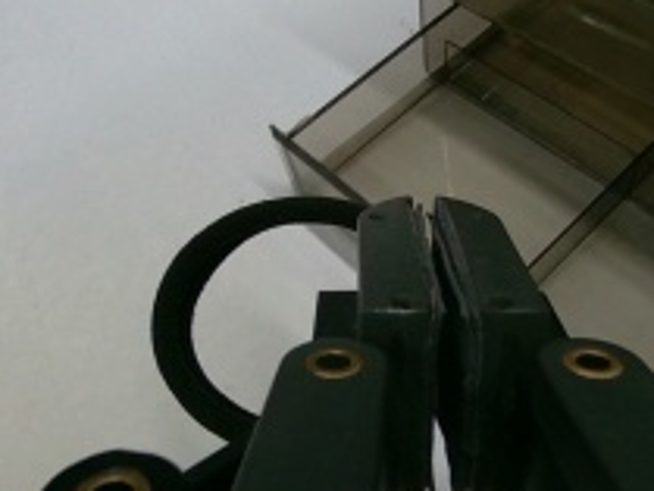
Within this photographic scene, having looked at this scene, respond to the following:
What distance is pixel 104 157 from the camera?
0.241 m

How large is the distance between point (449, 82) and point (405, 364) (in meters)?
0.169

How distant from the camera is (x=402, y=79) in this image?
0.699 ft

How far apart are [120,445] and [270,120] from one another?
0.381 feet

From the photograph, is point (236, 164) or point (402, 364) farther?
point (236, 164)

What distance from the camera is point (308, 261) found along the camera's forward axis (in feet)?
0.671

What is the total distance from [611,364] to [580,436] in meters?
0.012

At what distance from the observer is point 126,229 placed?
8.75 inches

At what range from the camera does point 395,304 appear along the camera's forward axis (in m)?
0.078

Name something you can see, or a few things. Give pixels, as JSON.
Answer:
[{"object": "ring", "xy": [173, 329]}]

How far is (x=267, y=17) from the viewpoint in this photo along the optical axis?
0.269 metres

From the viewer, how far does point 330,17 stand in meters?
0.264

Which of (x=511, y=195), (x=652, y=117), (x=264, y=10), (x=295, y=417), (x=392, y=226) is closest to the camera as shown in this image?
(x=295, y=417)

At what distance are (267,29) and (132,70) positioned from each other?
0.054 metres

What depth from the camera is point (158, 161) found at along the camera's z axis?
0.236 m

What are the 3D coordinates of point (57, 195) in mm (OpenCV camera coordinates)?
(-91, -17, 235)

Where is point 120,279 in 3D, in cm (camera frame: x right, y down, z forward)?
(-6.3, 1.0, 21.2)

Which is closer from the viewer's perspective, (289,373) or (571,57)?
(289,373)
